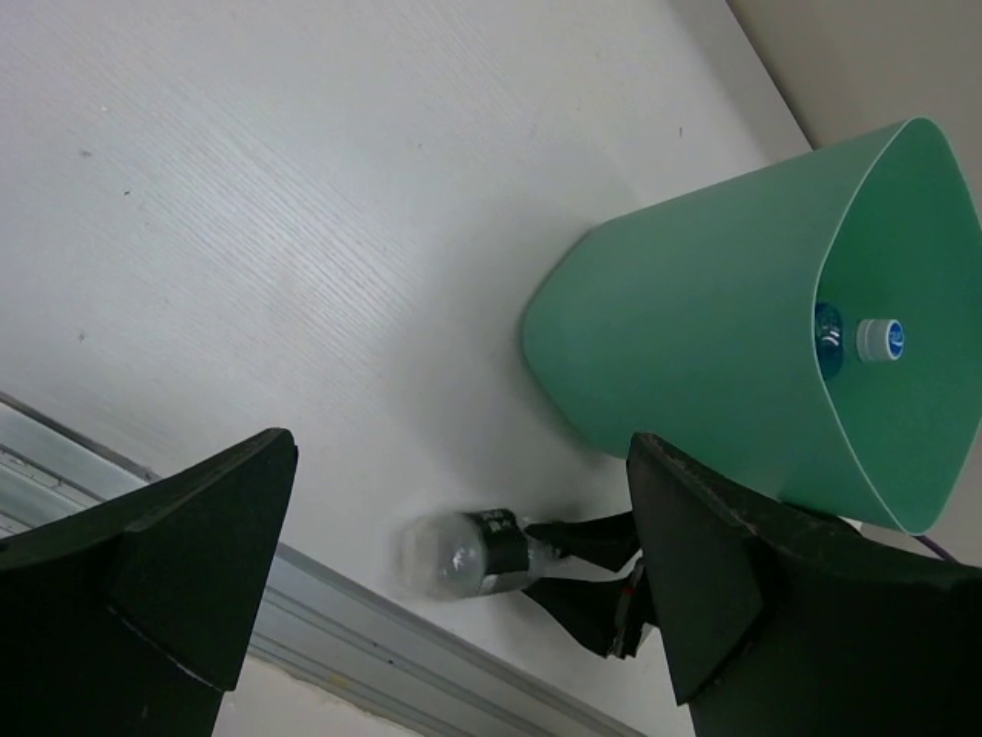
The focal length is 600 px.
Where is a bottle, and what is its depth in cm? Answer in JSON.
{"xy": [476, 553], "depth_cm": 43.1}
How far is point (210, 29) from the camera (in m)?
0.372
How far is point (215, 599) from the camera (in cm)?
10.8
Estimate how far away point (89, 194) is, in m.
0.341
